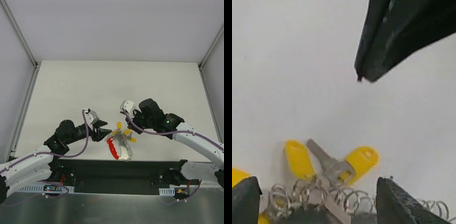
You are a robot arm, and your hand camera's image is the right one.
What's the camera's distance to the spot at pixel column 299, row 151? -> 13.5 inches
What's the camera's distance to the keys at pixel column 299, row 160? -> 13.3 inches
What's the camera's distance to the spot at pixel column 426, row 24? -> 7.9 inches
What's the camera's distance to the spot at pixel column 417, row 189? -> 13.8 inches
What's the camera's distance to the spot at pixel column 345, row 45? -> 17.4 inches
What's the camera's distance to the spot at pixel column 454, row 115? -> 16.1 inches
